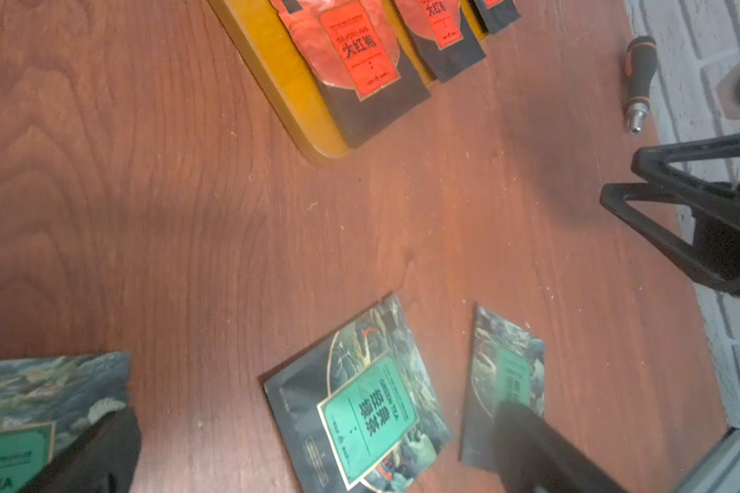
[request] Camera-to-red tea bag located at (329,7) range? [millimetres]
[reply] approx. 218 mm
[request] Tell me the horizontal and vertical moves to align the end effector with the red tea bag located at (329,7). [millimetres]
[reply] 6 mm right, then 82 mm up
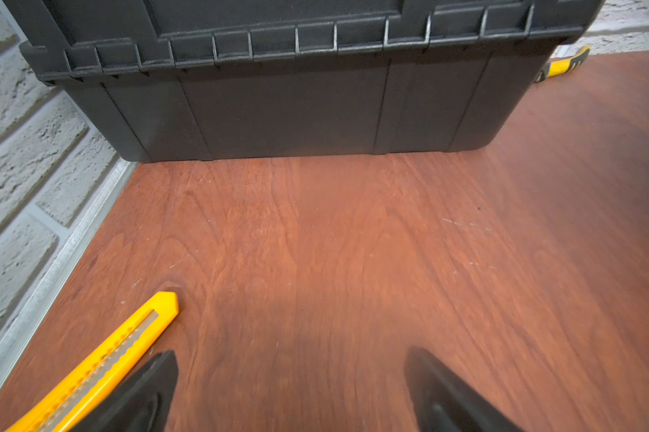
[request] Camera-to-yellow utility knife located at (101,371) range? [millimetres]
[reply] approx. 148 mm
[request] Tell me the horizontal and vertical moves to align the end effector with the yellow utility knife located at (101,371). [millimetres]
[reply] 116 mm left, then 56 mm down
